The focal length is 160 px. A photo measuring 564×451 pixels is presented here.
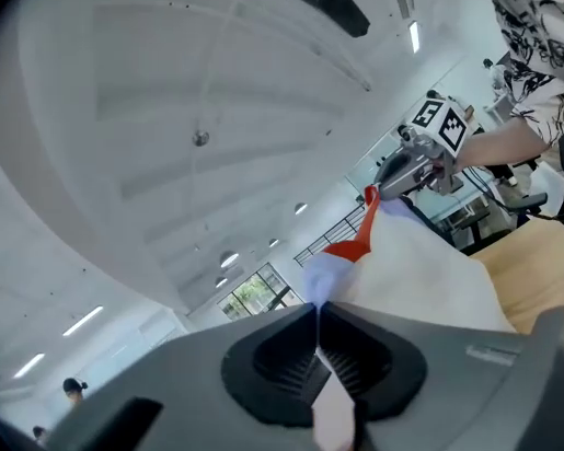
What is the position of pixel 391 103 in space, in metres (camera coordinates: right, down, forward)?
(2.998, -3.574, 3.421)

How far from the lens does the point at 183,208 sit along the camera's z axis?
343.6 centimetres

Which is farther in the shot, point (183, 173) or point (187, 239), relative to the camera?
point (187, 239)

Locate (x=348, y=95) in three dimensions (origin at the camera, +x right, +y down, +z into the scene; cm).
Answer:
(172.9, -367.5, 365.3)

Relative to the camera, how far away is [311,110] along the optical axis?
3.447 metres

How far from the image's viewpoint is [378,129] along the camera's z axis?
4.085 metres

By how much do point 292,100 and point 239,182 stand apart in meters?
2.256

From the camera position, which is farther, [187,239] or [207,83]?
[187,239]

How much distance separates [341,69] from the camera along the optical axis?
236.6cm

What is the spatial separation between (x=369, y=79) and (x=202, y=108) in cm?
418.7

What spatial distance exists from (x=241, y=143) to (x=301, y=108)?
5.203 feet

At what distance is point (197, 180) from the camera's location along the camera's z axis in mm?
3133

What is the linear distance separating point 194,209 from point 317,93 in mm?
3798

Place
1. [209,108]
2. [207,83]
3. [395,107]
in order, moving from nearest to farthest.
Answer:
[207,83] < [209,108] < [395,107]

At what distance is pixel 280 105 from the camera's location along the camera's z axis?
283.5cm

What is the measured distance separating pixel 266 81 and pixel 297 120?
1.483m

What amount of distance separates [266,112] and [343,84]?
222.5 cm

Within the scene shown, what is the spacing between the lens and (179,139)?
2200mm

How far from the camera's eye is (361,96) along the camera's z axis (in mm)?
3733

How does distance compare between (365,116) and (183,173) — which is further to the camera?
(365,116)

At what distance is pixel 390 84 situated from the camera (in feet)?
10.218

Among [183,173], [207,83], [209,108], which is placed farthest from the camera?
[183,173]

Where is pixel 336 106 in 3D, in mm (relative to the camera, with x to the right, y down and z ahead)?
(1412, -3347, 3842)
